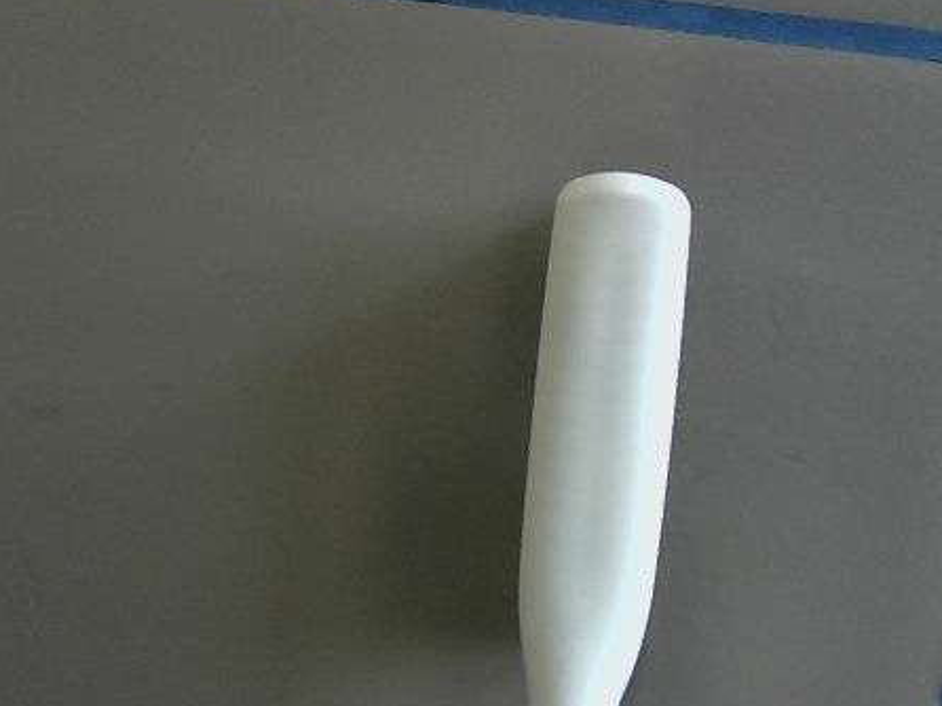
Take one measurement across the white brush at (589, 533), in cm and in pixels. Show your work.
True size ≈ 3.7 cm
Edges: (525, 527), (658, 540)
Apparent size = sqrt((658 - 525)^2 + (540 - 527)^2) = 134 px
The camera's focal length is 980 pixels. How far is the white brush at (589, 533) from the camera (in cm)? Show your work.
Distance = focal length * true size / apparent size = 980 * 3.7 / 134 = 27.1 cm
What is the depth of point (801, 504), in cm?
30.7
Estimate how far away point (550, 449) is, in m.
0.271
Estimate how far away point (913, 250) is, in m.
0.301
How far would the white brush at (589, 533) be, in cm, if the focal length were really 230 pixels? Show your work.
Distance = focal length * true size / apparent size = 230 * 3.7 / 134 = 6.4 cm
